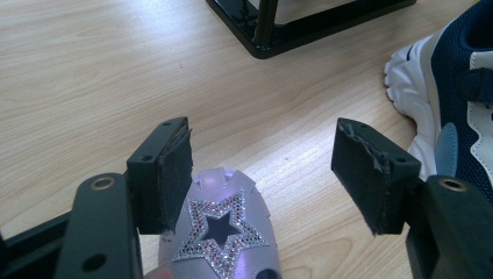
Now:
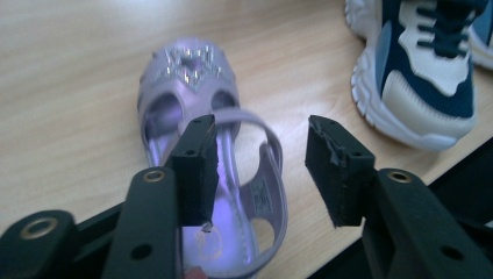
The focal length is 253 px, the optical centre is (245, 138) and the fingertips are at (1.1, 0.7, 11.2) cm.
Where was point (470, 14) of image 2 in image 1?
out of view
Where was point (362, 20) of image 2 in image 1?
[408, 99]
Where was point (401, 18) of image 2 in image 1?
[470, 124]
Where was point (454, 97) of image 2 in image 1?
out of view
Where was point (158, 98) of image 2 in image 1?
out of view
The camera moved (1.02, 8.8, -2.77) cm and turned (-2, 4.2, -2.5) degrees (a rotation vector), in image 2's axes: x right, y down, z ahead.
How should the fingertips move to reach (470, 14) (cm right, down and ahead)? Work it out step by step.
Match in image 1: out of view, so can't triangulate
Depth by eye ≈ 19.1 cm
Right of the camera ≈ 17.2 cm
Down from the camera ≈ -9.5 cm
From the fingertips = (right, down, depth) − fingertips = (17.2, -9.5, 19.1) − (1.1, 0.7, 11.2) = (16.1, -10.2, 7.9) cm
Between the fingers? no
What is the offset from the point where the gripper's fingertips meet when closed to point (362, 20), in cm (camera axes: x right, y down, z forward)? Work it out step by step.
Match in image 1: (408, 99)
Lens distortion: small
Corrected for the turn = (408, 99) rotated by (2, -4.2, 2.5) degrees = (385, 98)
Parallax in y = 98 − 20 = 78 px
Pixels from centre = 98 − 138 = -40 px
Depth = (focal length × move down − pixels from centre × move ahead) ÷ parallax = (253 × 8.8 − (-40) × (-2.77)) ÷ 78 = (2226.4 − 110.8) ÷ 78 = 2115.6 ÷ 78 = 27.1 cm
Right of the camera ≈ 12.7 cm
Down from the camera ≈ -12.9 cm
From the fingertips = (right, down, depth) − fingertips = (12.7, -12.9, 27.1) − (1.1, 0.7, 11.2) = (11.6, -13.6, 15.9) cm
Between the fingers? no
